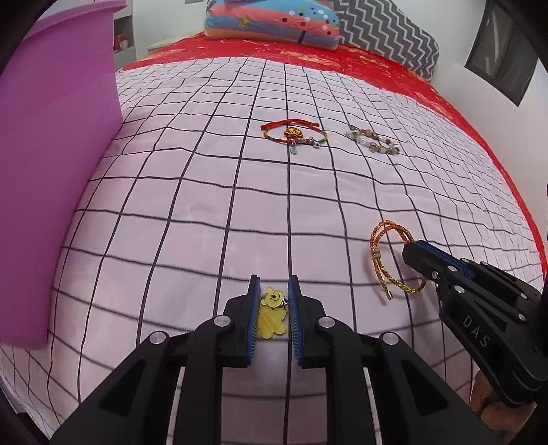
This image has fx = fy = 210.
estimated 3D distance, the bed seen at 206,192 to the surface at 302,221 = 0.081 m
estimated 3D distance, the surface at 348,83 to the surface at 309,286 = 0.500 m
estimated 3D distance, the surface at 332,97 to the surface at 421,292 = 0.344 m
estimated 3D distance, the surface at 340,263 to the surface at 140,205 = 0.164 m
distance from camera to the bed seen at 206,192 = 0.163 m
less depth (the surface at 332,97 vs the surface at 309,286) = the surface at 309,286
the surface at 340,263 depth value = 0.149 m
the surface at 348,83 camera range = 0.400 m
